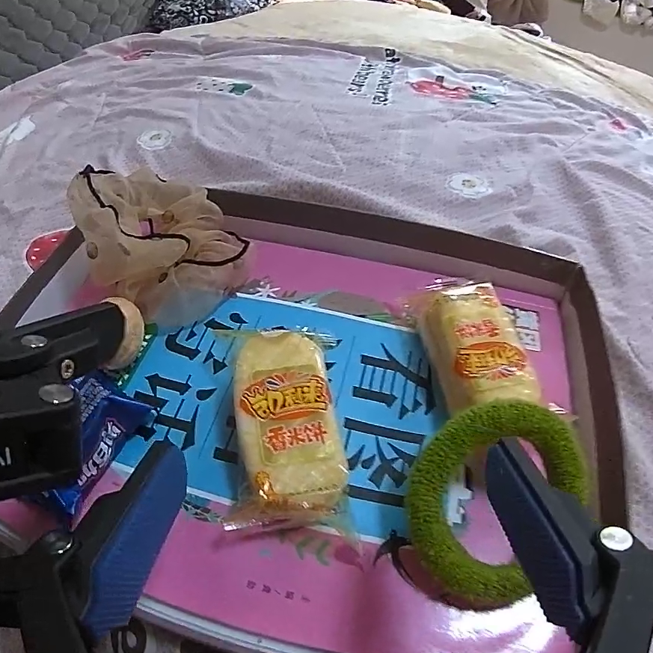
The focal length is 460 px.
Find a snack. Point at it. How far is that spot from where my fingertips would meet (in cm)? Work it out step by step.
Where the fingertips would meet: pixel (343, 449), depth ≈ 12.9 cm
Snack: pixel (470, 337), depth ≈ 20.4 cm
Ahead = object depth - fingertip depth = 20.4 - 12.9 = 7.5 cm
Right of the fingertips ≈ 5.9 cm
Down from the fingertips ≈ -3.0 cm
Distance = √(ahead² + right² + down²) = √(7.5² + 5.9² + (-3.0)²) = 10.0 cm
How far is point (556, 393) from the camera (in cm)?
21.5
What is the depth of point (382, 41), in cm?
75.1
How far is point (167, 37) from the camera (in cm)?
61.3
